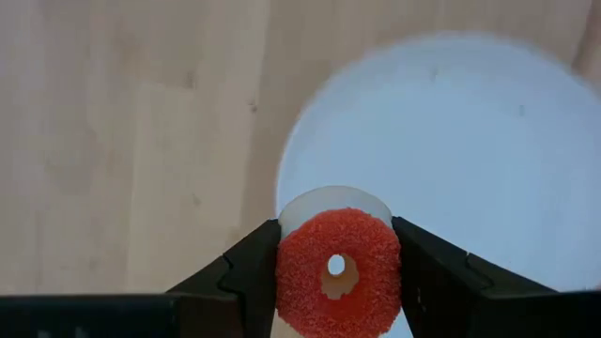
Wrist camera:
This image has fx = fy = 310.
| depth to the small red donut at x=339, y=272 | 3.6in |
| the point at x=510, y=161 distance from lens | 7.1in |
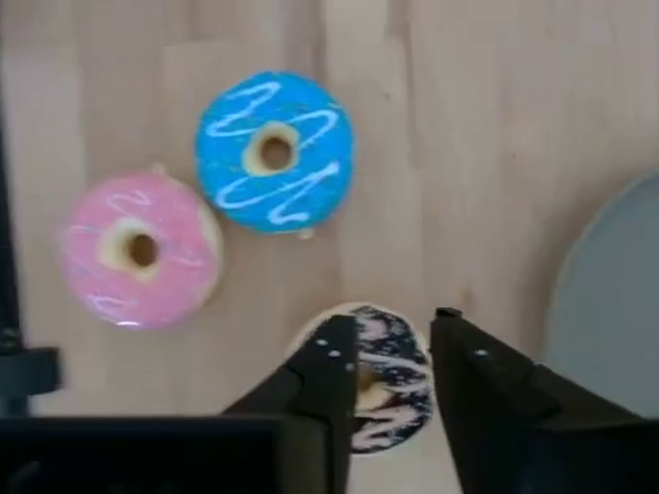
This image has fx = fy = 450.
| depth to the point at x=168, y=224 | 8.9in |
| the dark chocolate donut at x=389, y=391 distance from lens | 9.1in |
